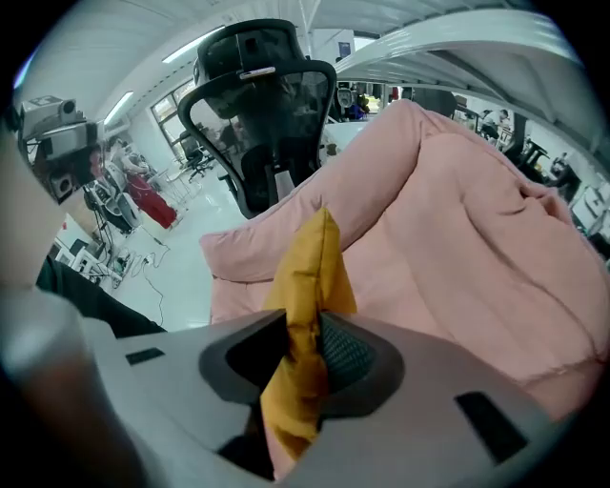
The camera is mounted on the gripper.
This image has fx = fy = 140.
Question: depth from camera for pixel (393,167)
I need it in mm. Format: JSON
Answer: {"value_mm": 231}

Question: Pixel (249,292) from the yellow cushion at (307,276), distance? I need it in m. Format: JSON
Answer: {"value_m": 0.40}

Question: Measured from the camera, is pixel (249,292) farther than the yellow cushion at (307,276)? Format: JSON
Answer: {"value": true}

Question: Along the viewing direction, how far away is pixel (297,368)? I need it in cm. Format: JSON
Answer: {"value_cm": 9}

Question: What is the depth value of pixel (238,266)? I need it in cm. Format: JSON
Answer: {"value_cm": 41}

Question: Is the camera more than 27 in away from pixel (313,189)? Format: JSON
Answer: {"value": false}

